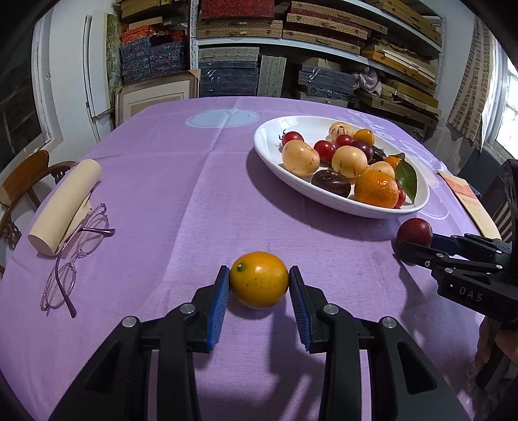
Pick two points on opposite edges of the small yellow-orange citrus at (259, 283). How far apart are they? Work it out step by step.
Physical size ≈ 3.5 cm
Opposite edges: (259, 251), (259, 309)
Size in the image = 309 − 251 = 58 px
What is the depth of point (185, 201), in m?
0.199
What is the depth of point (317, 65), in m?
0.985
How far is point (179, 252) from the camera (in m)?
0.156
